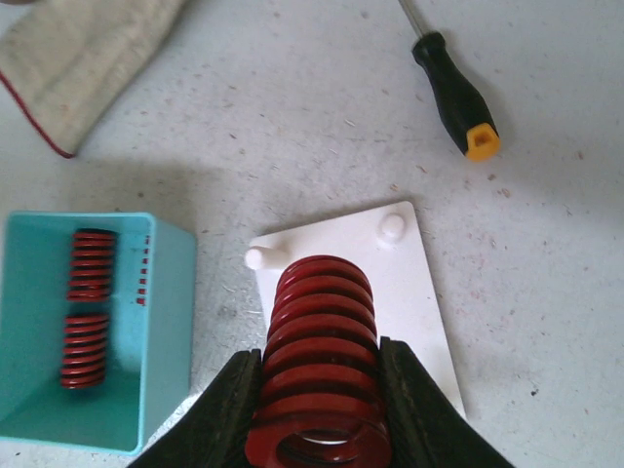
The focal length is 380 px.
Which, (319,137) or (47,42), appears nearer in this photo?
(319,137)

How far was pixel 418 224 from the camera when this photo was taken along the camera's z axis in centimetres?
27.4

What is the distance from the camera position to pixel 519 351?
0.256m

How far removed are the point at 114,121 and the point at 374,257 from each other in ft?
0.800

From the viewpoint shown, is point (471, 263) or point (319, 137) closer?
point (471, 263)

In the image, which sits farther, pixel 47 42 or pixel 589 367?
pixel 47 42

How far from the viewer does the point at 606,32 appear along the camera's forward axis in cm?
26.5

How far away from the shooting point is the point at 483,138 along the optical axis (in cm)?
25.0

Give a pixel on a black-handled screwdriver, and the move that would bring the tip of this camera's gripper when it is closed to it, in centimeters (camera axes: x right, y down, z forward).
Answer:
[453,98], offset (9.7, -12.3, 15.8)

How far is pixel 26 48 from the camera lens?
1.064ft

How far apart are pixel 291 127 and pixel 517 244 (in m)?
0.186

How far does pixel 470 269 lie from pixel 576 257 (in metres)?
0.071

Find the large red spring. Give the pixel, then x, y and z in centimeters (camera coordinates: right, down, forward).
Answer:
(322, 312), at (0.3, 2.0, 9.6)

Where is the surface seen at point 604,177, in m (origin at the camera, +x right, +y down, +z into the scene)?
(0.203, -0.037, 0.258)

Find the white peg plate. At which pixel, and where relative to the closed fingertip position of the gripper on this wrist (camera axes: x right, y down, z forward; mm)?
(421, 292), offset (78, 9, 168)

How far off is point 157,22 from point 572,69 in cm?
30.5

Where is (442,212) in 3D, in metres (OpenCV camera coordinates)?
(0.096, -0.015, 0.272)

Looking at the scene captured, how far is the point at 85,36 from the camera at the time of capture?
0.307 meters

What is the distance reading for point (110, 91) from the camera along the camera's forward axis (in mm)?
300

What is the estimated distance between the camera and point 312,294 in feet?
0.328
